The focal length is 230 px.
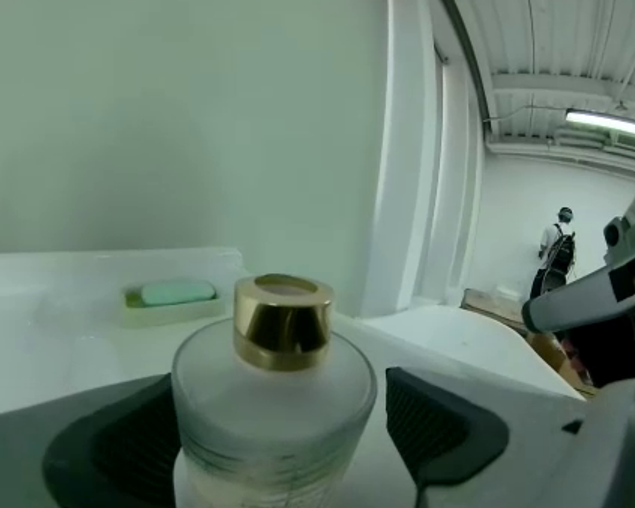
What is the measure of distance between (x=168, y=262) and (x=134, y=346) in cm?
15.9

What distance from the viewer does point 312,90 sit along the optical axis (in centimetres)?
64.8

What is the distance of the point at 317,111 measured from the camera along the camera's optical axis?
0.68m

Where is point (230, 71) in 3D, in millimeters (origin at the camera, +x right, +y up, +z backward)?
(-195, 443, -438)

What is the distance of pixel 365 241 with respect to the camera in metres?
1.06

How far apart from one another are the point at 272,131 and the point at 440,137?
6.121 ft

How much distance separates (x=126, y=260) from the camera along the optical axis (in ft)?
0.83

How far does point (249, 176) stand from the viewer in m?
0.54

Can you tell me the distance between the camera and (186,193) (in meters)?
0.43

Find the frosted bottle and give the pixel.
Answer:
[275,436]

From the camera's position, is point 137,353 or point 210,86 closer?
point 137,353

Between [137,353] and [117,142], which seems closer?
[137,353]

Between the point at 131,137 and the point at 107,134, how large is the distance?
0.05m

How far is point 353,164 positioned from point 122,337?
901mm

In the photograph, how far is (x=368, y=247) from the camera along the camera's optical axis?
1.09 metres

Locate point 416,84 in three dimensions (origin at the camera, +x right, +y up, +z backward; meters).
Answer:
(0.507, 0.833, -0.957)

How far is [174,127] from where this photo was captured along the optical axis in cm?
38.1
